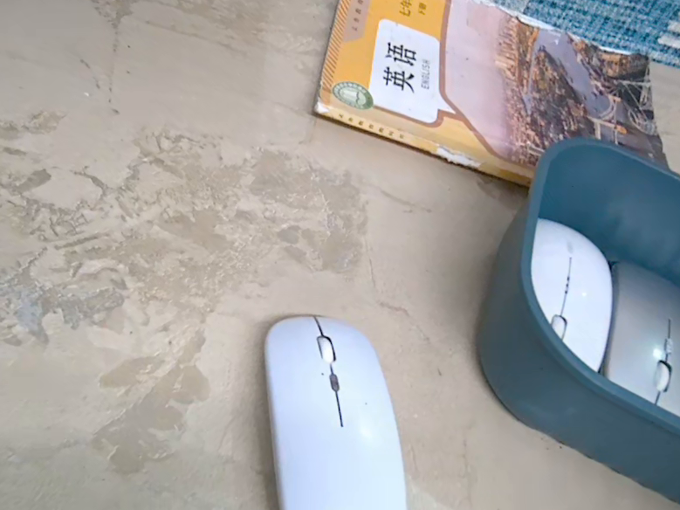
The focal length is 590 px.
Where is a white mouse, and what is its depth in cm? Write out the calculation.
Pixel: (342, 491)
Endpoints: (274, 449), (398, 435)
Apparent span = sqrt((398 - 274)**2 + (449 - 435)**2) = 125 px
True span ~ 5.4 cm
Distance from the camera = focal length * true span / apparent span = 590 * 5.4 / 125 = 25.5 cm
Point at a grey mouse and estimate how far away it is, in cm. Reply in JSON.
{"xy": [656, 363], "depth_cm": 30.9}
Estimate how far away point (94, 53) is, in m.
0.366
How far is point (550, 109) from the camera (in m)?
0.428
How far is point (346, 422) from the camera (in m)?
0.247
